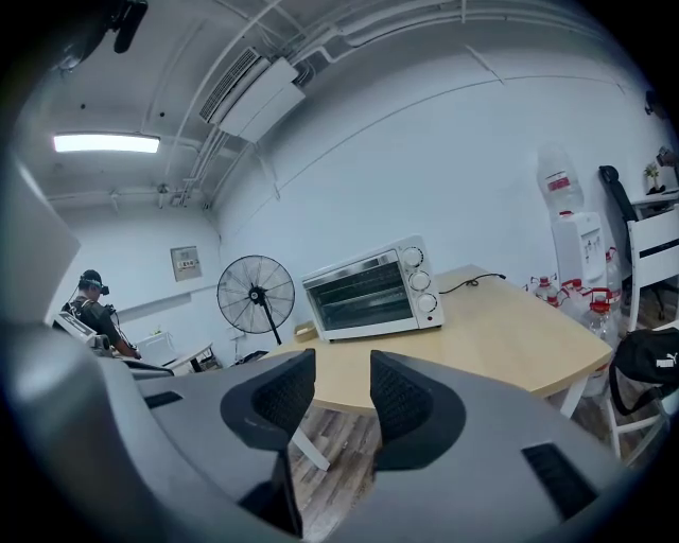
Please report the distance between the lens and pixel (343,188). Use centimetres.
135.2cm.

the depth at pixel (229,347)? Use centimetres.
229.9cm.

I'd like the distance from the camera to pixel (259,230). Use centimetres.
197.6cm.

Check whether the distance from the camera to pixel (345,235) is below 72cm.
No.

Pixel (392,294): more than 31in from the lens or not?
No.

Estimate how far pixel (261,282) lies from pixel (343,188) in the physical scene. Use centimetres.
119.8cm.

